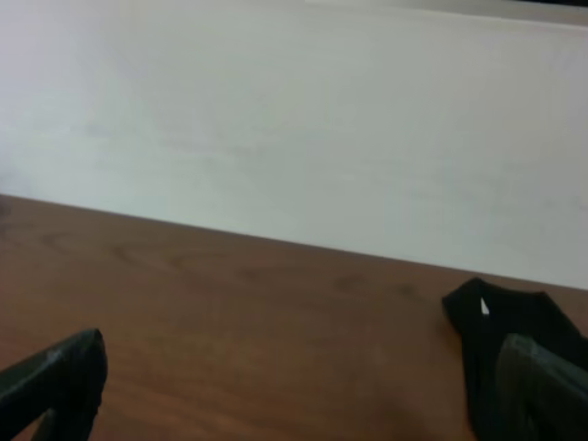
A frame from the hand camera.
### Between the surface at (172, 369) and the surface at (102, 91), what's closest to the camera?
The surface at (172, 369)

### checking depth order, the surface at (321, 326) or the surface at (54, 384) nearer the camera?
The surface at (54, 384)

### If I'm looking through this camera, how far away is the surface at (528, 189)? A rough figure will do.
About 0.55 metres

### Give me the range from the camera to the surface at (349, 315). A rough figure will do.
About 0.50 metres

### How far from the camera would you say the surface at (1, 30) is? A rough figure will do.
About 0.58 metres

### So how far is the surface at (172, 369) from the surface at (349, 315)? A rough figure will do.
About 0.22 metres

